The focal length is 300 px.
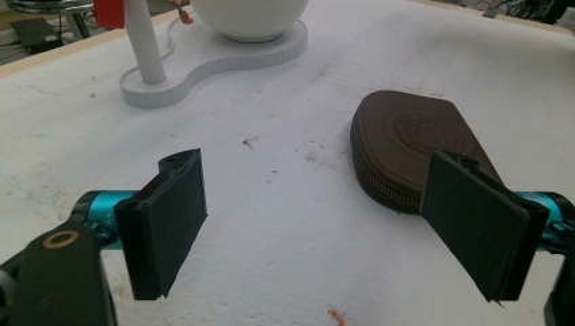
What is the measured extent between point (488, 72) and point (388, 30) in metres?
0.150

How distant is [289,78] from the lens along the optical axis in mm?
307

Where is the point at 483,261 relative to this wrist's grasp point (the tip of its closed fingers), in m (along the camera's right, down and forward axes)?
(0.042, 0.018, -0.037)

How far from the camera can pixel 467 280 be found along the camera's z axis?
0.158 m

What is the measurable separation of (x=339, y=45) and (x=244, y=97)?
0.173 metres

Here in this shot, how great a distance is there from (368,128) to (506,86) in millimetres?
229

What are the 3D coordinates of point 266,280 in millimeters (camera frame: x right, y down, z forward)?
(-11, 61, 152)

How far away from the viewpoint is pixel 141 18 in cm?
22.7

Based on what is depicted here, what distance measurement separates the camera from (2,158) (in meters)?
0.203

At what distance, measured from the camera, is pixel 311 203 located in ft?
0.623

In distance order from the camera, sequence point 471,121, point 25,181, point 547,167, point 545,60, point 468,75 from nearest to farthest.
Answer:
point 25,181
point 547,167
point 471,121
point 468,75
point 545,60

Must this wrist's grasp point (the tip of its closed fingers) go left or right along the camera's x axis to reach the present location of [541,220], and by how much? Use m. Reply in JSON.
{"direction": "right", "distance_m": 0.047}

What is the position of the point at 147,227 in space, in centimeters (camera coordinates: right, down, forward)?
(-3.0, 1.4, 6.4)

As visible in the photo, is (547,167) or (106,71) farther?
(106,71)

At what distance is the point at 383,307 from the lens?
0.477ft

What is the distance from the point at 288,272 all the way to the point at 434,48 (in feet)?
1.211

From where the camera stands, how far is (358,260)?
163 mm

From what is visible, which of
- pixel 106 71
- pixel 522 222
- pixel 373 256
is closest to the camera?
pixel 522 222

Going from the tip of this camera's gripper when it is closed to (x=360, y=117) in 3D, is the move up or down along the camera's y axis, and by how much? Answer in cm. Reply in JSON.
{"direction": "up", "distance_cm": 4.1}

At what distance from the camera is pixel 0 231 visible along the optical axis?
0.163 meters

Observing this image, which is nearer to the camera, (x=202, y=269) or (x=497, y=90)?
(x=202, y=269)

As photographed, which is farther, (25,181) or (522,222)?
(25,181)

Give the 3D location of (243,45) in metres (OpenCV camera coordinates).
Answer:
(-0.049, -0.130, 0.326)

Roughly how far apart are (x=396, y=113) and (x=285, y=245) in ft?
0.421

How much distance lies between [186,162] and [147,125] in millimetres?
173

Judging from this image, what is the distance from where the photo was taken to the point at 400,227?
0.591ft

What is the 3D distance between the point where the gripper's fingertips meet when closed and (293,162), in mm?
103
